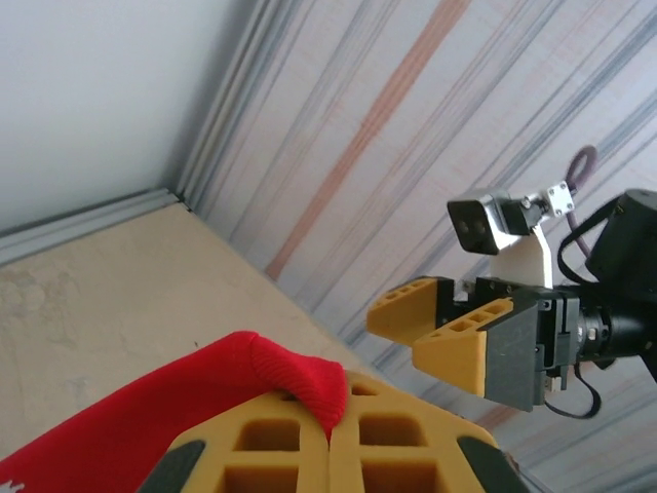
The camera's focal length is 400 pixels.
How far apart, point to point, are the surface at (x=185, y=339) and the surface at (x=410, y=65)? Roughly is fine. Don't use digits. Twenty-one inches
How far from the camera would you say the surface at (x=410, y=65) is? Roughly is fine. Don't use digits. Twenty-five inches
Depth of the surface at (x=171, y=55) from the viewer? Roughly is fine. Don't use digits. Twenty-six inches
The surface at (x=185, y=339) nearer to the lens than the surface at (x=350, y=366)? Yes
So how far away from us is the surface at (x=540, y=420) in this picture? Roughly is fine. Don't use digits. Twenty-nine inches
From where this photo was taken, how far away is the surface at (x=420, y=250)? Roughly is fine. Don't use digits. Twenty-eight inches
